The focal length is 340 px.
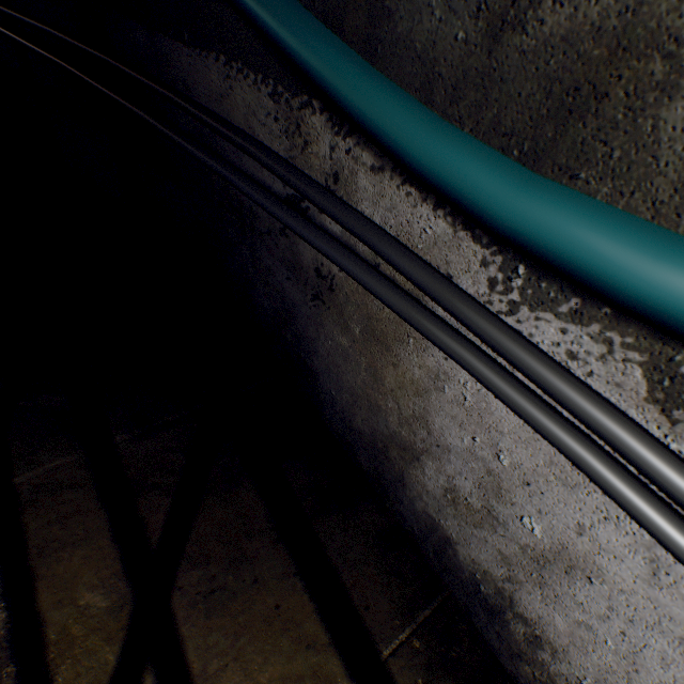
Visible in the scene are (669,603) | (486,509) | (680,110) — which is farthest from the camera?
(486,509)

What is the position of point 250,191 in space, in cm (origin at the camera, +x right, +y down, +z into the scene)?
(-32, -53, 120)

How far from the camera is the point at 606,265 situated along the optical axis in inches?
19.7

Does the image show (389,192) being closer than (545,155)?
No

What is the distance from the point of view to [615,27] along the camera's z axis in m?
0.52

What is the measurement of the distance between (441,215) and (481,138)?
0.61ft

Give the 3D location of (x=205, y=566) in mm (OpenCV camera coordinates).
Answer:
(-518, 854, 1299)

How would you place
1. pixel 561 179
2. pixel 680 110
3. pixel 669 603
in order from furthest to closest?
pixel 669 603, pixel 561 179, pixel 680 110

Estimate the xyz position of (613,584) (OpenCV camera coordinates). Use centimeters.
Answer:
(67, 59, 84)

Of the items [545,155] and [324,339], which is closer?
[545,155]

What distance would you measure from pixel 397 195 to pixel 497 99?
33cm

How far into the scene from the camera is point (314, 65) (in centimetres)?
81

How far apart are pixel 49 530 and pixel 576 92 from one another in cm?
199

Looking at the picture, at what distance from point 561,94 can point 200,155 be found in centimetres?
122

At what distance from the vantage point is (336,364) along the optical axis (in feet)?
5.06

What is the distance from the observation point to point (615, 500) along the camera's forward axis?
68 cm

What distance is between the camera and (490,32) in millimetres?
647

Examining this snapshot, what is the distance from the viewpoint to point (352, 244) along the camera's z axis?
1180 millimetres

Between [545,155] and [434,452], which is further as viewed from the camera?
[434,452]

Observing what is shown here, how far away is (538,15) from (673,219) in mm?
413

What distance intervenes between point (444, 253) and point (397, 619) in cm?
136

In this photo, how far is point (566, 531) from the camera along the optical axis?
903 mm

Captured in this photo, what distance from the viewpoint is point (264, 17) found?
86cm
